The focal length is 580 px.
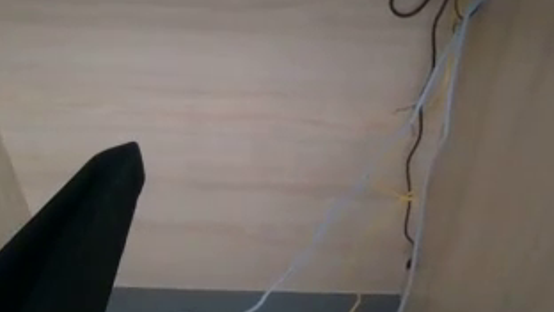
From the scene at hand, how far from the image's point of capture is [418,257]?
3.565ft

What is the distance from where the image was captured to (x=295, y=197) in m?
1.092

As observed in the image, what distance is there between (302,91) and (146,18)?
0.259 metres

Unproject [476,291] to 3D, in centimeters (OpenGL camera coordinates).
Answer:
(26.7, -18.2, -75.0)

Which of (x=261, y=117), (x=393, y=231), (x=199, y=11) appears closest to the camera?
(x=199, y=11)

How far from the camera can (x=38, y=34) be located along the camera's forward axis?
89.1 centimetres

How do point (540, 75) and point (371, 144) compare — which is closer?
point (540, 75)

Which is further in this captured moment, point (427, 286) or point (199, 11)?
point (427, 286)

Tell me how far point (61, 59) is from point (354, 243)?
63.4 centimetres

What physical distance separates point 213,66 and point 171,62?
2.54 inches

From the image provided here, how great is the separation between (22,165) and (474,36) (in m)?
0.788

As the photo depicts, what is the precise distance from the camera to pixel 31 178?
3.538 ft

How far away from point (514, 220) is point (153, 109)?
0.594 m

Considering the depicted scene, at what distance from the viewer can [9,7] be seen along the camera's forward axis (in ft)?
2.839

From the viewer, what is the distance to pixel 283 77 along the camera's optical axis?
0.924m

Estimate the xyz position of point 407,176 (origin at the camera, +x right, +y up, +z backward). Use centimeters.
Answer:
(23.0, -3.6, -100.4)

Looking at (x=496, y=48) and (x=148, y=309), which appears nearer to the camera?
(x=496, y=48)

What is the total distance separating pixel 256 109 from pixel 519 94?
0.446 metres

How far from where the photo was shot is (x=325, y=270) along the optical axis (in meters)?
1.227

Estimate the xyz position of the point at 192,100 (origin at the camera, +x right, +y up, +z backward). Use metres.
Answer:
(-0.134, 0.090, -0.960)

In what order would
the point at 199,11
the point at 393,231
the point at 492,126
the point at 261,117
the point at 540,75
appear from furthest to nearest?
the point at 393,231 > the point at 261,117 > the point at 199,11 > the point at 492,126 > the point at 540,75

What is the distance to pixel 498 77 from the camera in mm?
716

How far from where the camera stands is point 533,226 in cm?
58.6
